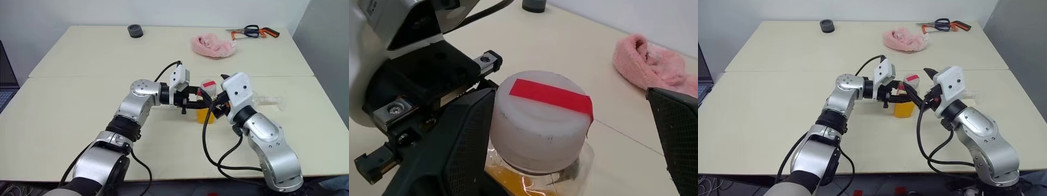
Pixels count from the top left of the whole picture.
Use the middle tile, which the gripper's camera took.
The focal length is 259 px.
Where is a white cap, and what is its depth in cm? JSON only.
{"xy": [541, 117], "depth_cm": 9.6}
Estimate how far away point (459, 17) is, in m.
0.132
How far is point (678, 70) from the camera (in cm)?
40.7
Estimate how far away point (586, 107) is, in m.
0.105
